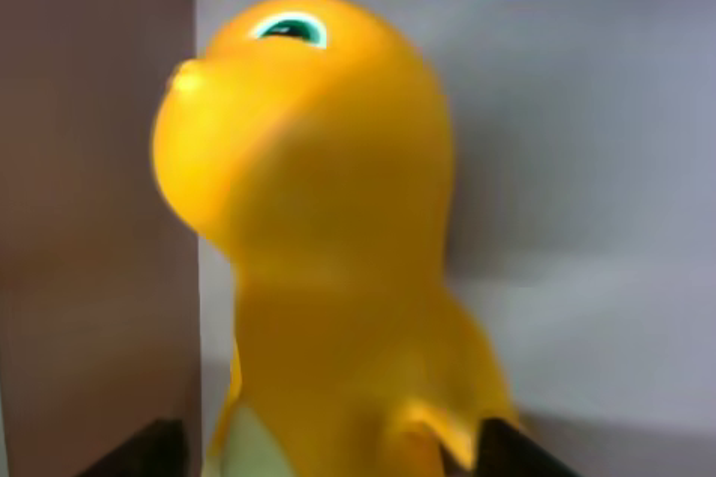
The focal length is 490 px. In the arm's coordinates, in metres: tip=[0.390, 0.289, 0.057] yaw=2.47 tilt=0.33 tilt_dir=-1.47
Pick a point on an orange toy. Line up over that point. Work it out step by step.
Orange toy: pixel (304, 143)
Going straight down, the gripper lands at: (321, 446)
Error right in the picture ≈ -0.002 m
Error up in the picture ≈ 0.057 m
Picture right, in the arm's axes = (cos(yaw), sin(yaw)) = (cos(2.47), sin(2.47)) = (-0.783, 0.622)
Picture up, in the arm's axes = (-sin(yaw), cos(yaw)) = (-0.622, -0.783)
Move = error right × picture right + error up × picture up = -0.002 × (-0.783, 0.622) + 0.057 × (-0.622, -0.783) = (-0.034, -0.046) m
Goal = tip + move = (0.390, 0.289) + (-0.034, -0.046) = (0.356, 0.243) m
Length of the move = √((-0.034)² + (-0.046)²) = 0.057 m
Lined up before moving (within 0.02 m)? 0.057 ≥ 0.02, so no
